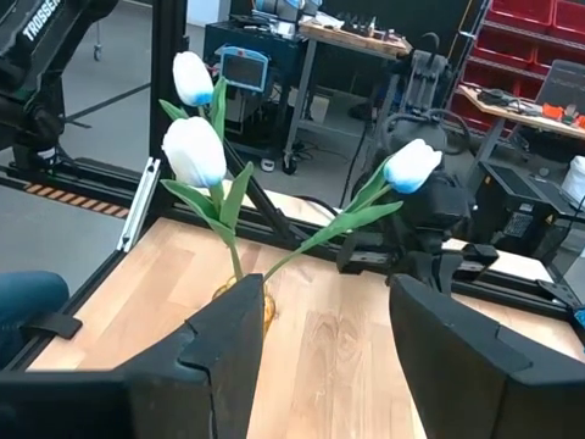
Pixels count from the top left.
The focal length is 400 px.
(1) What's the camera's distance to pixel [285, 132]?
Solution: 2.98 m
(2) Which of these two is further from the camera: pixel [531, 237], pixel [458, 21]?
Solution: pixel [458, 21]
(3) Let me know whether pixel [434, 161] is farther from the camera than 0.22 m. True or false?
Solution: true
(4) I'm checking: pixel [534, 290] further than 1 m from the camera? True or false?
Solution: false
